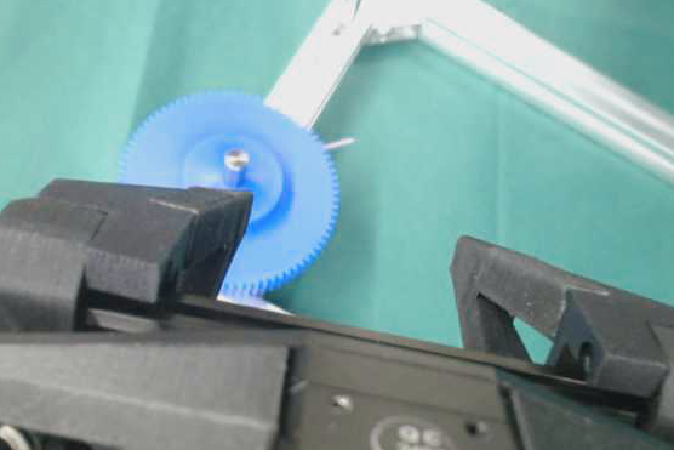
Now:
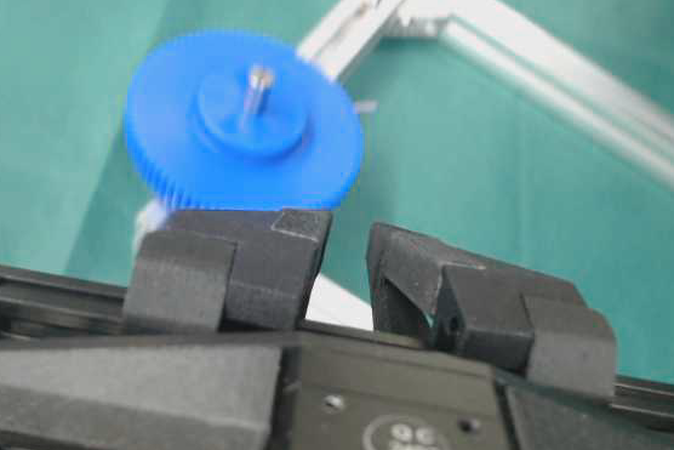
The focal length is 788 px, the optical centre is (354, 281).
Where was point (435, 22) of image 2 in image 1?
[414, 27]
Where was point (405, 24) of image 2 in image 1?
[383, 33]
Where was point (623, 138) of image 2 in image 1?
[602, 126]
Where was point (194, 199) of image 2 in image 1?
hidden
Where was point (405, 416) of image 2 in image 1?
moved
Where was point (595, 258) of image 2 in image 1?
[573, 257]
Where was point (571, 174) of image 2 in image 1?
[550, 169]
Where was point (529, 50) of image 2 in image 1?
[506, 44]
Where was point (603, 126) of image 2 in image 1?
[582, 115]
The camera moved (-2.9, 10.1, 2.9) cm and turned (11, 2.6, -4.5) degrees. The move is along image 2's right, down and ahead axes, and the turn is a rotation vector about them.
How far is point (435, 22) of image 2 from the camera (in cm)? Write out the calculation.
In image 1: (414, 27)
Lens distortion: small
With the camera's turn undone = (414, 27) rotated by (-11, -2.6, 4.5) degrees = (389, 190)
Disparity in y = 190 - 22 = 168 px
Pixels from centre = 190 - 281 = -91 px
Depth = (focal length * move down - pixels from centre * move ahead) / disparity = (788 * 10.1 - (-91) * 2.9) / 168 = (7958.8 - (-263.9)) / 168 = 8222.7 / 168 = 48.9 cm
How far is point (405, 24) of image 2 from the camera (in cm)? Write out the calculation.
In image 1: (383, 33)
Lens distortion: small
With the camera's turn undone = (383, 33) rotated by (-11, -2.6, 4.5) degrees = (359, 193)
Disparity in y = 193 - 24 = 169 px
Pixels from centre = 193 - 281 = -88 px
Depth = (focal length * move down - pixels from centre * move ahead) / disparity = (788 * 10.1 - (-88) * 2.9) / 169 = (7958.8 - (-255.2)) / 169 = 8214 / 169 = 48.6 cm
